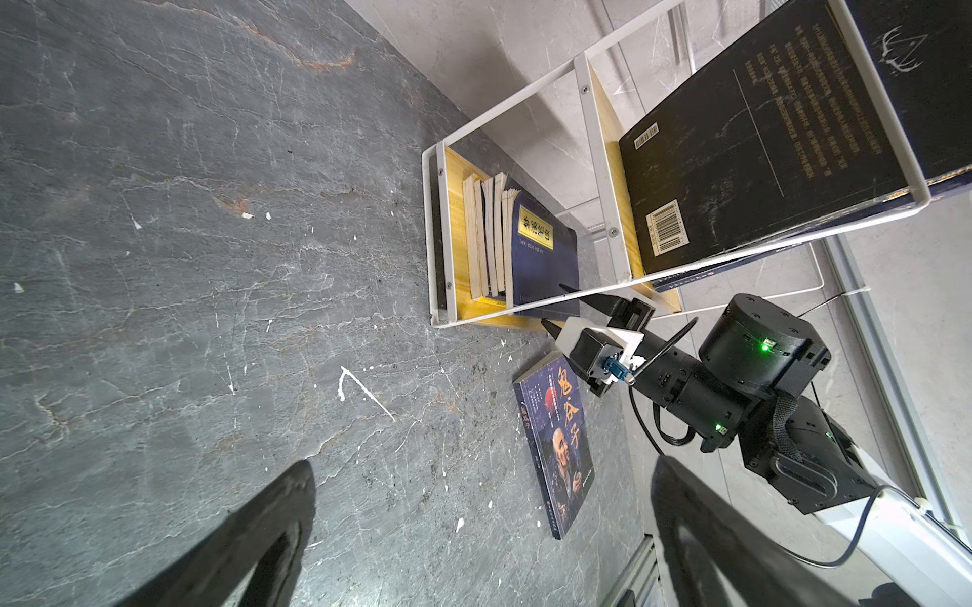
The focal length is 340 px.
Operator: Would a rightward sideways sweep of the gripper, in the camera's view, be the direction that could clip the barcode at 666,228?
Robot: Yes.
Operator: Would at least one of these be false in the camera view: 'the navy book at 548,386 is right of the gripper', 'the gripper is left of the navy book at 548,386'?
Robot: No.
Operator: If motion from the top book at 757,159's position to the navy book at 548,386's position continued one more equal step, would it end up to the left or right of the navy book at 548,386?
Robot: Left.
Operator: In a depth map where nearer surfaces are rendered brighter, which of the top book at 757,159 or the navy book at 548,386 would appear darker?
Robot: The navy book.
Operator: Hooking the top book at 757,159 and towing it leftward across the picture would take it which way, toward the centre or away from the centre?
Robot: Toward the centre.
